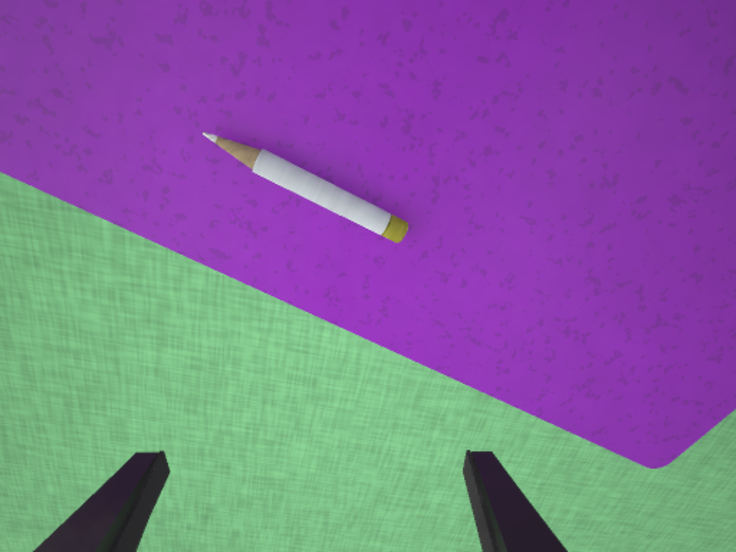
Query: Who is nearer to the camera, the spot at pixel column 569, row 387 or the spot at pixel column 676, row 17?
Result: the spot at pixel column 676, row 17
Query: Who is nearer to the camera, the spot at pixel column 219, row 325 or the marker at column 315, row 189?
Result: the marker at column 315, row 189
Query: Who is nearer to the camera, the spot at pixel column 388, row 496 or the spot at pixel column 383, row 6?
Result: the spot at pixel column 383, row 6
Query: Who is nearer to the camera, the spot at pixel column 81, row 111 or the spot at pixel column 539, row 503?
Result: the spot at pixel column 81, row 111
Query: Give the 3D distance separating the marker at column 315, row 189 and the spot at pixel column 388, row 496.
Result: 0.232 m
Query: Quick check: how far is the spot at pixel column 569, row 387 from the spot at pixel column 219, row 325?
Result: 0.215 m
